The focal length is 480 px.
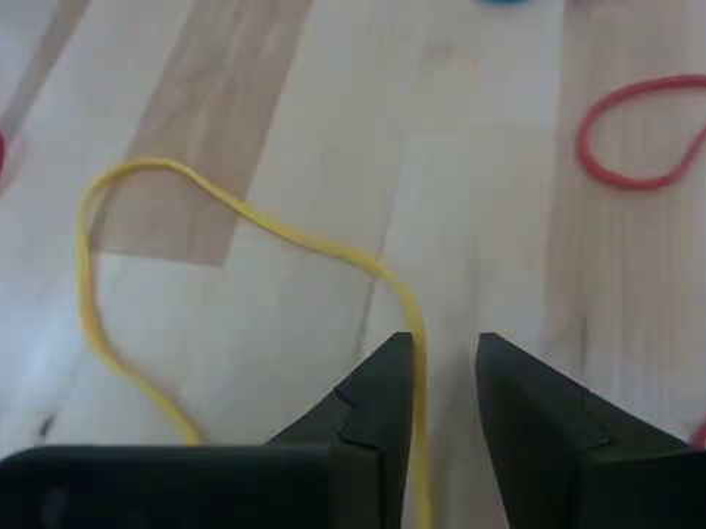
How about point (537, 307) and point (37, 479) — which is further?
point (537, 307)

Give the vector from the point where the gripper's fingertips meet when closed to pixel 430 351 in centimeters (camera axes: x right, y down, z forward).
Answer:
(-0.2, 0.2, 1.1)

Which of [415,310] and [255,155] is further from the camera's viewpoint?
[255,155]

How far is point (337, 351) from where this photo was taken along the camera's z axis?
12.3 centimetres

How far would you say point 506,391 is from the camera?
0.266 feet

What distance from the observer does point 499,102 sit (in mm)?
144

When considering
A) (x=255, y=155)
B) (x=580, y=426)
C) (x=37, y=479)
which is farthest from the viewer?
(x=255, y=155)

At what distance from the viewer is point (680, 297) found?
111mm

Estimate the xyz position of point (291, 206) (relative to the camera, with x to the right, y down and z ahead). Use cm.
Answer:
(-1.8, -1.7, 14.3)

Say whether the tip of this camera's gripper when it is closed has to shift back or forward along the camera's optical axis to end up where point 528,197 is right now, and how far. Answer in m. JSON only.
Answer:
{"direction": "forward", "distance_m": 0.022}

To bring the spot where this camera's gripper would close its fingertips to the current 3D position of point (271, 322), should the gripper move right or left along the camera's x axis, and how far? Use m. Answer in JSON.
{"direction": "left", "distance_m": 0.043}

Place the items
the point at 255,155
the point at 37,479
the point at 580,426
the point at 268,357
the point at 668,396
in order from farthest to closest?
the point at 255,155 > the point at 268,357 > the point at 668,396 > the point at 580,426 > the point at 37,479

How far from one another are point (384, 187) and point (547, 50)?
7.1 cm

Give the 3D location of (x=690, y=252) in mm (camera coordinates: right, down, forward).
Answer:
(87, -3, 115)

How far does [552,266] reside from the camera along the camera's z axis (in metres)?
0.120

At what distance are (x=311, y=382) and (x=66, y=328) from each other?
7.3cm

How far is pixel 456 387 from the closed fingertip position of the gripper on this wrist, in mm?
12

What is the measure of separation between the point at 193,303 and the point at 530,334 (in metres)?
0.090

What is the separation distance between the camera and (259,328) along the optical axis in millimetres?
130

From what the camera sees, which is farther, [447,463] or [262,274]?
[262,274]

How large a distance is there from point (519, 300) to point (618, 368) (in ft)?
0.092

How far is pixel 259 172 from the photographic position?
0.150 m

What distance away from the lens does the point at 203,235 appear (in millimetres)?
144

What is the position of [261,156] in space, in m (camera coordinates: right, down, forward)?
(-0.028, -0.033, 0.152)

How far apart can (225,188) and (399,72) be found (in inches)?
2.63

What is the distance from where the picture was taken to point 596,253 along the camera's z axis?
119mm

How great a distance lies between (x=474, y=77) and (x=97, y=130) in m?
0.126
